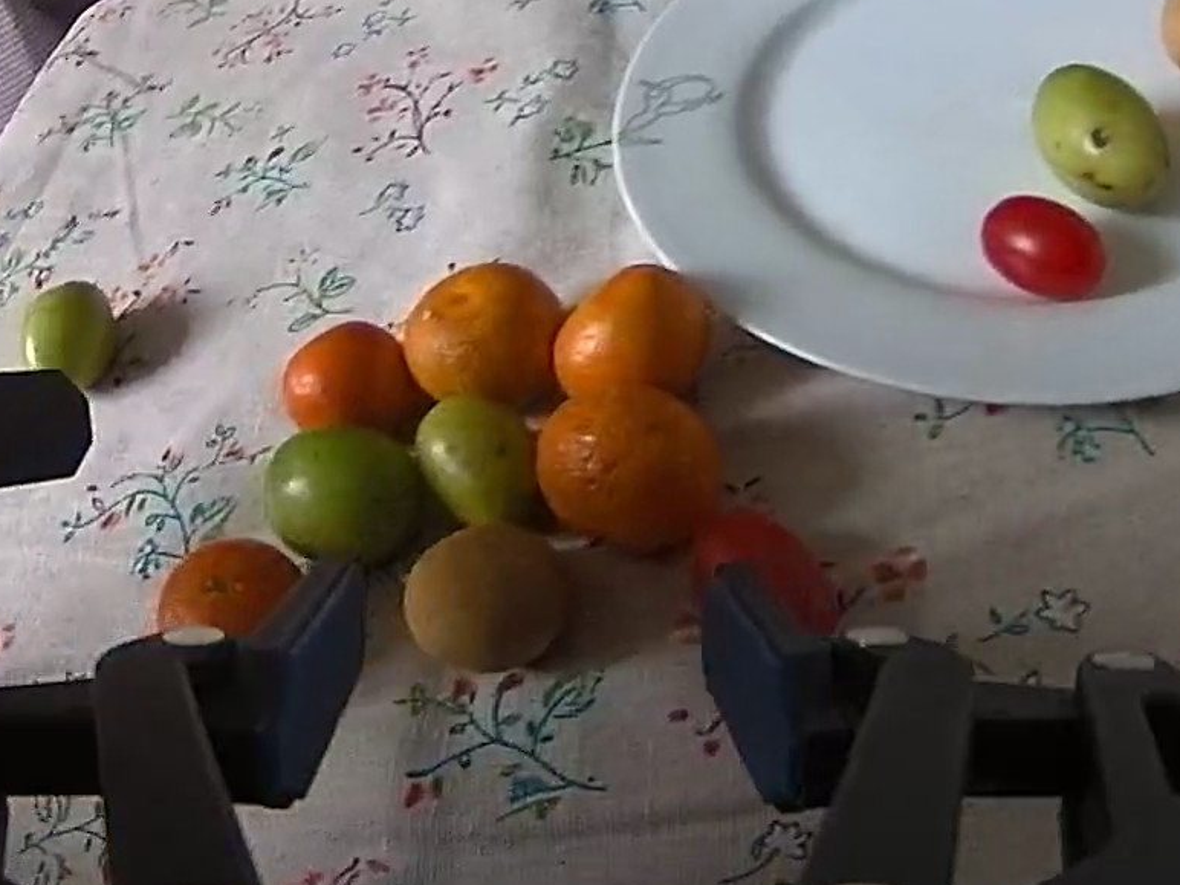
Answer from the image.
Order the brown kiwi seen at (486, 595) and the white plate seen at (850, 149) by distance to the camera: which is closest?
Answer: The brown kiwi.
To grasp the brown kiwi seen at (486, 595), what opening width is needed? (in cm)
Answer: 3.1 cm.
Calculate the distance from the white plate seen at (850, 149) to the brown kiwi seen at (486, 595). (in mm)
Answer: 143 mm.
